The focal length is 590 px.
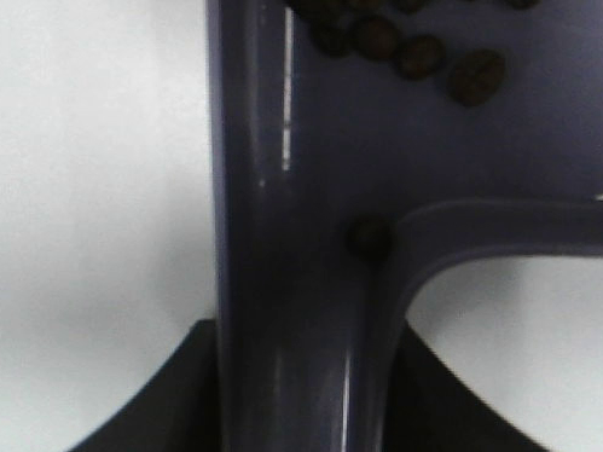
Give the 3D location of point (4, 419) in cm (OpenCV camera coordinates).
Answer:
(-6.2, 4.0, 12.6)

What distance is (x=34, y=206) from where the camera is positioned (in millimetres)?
110

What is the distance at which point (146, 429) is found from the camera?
0.079 meters

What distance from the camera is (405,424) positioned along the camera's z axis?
0.322ft

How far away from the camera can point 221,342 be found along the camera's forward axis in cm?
11.1

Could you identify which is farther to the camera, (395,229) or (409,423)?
(395,229)

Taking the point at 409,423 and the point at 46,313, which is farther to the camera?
the point at 46,313

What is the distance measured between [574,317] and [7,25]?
4.55 inches

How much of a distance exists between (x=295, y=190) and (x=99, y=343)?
0.162 ft

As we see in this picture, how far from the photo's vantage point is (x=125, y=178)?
10.8 cm

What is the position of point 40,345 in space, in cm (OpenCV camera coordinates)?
(-5.2, 2.4, 12.0)

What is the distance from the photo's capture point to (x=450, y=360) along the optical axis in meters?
0.120

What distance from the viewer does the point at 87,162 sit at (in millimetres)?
107

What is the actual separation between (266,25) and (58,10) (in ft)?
0.114

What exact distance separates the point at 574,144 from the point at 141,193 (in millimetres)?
83

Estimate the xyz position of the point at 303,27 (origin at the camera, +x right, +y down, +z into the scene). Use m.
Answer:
(0.000, -0.037, 0.109)

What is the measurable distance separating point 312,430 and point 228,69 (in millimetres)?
77

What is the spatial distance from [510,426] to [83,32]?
0.295 feet

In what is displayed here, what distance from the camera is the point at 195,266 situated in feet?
0.378

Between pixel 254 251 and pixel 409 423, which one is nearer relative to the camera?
pixel 409 423

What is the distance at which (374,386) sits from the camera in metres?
0.120
